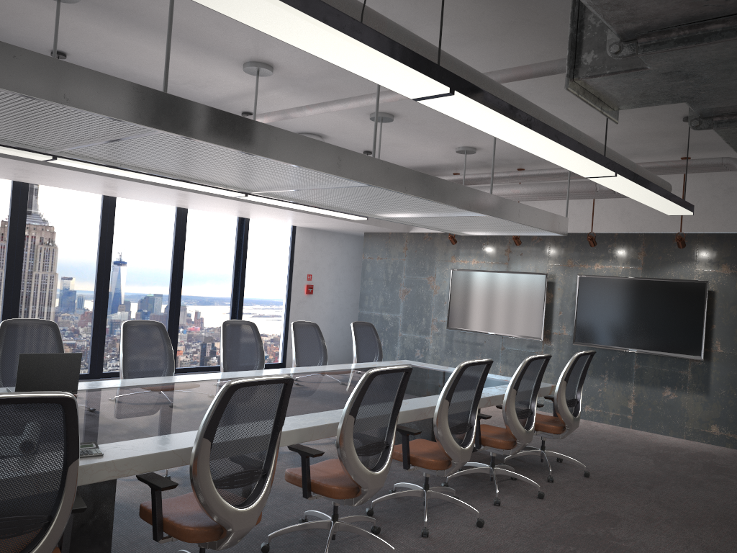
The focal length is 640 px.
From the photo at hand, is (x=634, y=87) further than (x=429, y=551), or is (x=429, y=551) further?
(x=429, y=551)

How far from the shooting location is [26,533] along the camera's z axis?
227 centimetres

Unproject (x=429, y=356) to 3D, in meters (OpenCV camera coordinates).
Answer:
(0.99, 1.29, 10.35)

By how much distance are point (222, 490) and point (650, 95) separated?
287 centimetres

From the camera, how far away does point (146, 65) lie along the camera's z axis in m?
5.51

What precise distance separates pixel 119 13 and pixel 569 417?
4865 mm

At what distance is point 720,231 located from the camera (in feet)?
25.3

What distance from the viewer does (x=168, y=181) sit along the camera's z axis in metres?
6.11

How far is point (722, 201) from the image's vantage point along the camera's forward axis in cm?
770

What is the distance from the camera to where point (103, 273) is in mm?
8751

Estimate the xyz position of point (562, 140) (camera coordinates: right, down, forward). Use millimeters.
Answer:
(1098, -768, 3612)

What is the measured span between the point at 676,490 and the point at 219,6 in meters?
5.52

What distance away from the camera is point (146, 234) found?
9.23 metres

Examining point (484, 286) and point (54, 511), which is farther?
point (484, 286)

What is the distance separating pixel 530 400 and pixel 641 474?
1.69m

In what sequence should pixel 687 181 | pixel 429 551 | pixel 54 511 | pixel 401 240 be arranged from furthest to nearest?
1. pixel 401 240
2. pixel 687 181
3. pixel 429 551
4. pixel 54 511

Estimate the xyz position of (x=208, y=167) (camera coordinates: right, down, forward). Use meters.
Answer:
(-1.08, -0.73, 4.29)

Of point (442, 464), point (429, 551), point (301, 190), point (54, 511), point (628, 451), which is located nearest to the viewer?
point (54, 511)

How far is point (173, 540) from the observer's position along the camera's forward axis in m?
2.97

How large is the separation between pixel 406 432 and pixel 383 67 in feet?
8.63

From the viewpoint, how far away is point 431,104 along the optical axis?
2.93m

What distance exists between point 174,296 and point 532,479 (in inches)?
240

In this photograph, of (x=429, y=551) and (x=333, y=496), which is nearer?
(x=333, y=496)
